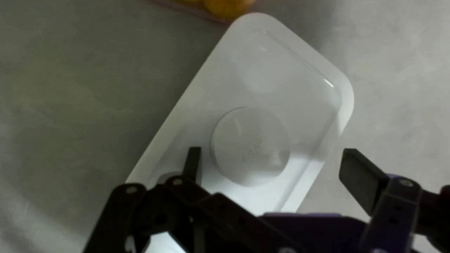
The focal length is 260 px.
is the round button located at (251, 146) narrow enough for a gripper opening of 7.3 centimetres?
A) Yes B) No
A
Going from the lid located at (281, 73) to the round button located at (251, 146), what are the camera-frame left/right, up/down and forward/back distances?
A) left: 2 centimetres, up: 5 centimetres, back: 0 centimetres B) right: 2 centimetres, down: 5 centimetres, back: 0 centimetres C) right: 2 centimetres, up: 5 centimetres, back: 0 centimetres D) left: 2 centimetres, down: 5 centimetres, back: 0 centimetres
D
